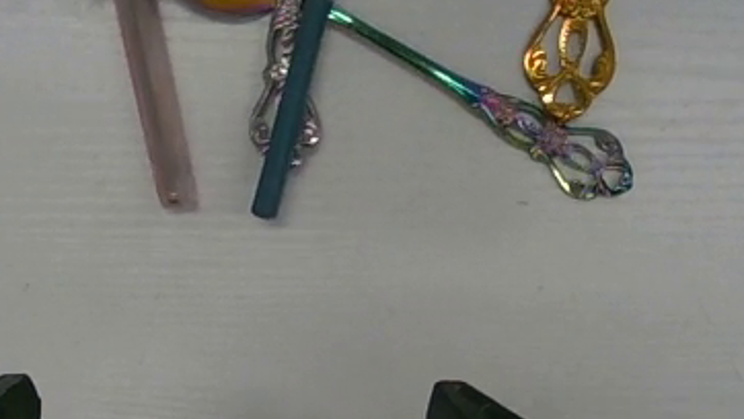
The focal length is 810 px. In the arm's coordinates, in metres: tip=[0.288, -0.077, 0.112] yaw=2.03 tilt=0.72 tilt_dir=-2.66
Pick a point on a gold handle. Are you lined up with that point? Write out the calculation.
Gold handle: at (560, 77)
Where the gripper would land, going straight down: (249, 309)
Offset right in the image ≈ 0.087 m
Offset up in the image ≈ 0.068 m
Image right, in the arm's axes = (cos(yaw), sin(yaw)) = (cos(2.03), sin(2.03)) = (-0.443, 0.896)
Image up, in the arm's axes = (-sin(yaw), cos(yaw)) = (-0.896, -0.443)
Move = offset right × image right + offset up × image up = 0.087 × (-0.443, 0.896) + 0.068 × (-0.896, -0.443) = (-0.099, 0.048) m
New position = tip + move = (0.288, -0.077) + (-0.099, 0.048) = (0.189, -0.029) m
Distance to move = √((-0.099)² + 0.048²) = 0.110 m
Lined up (within 0.02 m)? 0.110 ≥ 0.02, so no
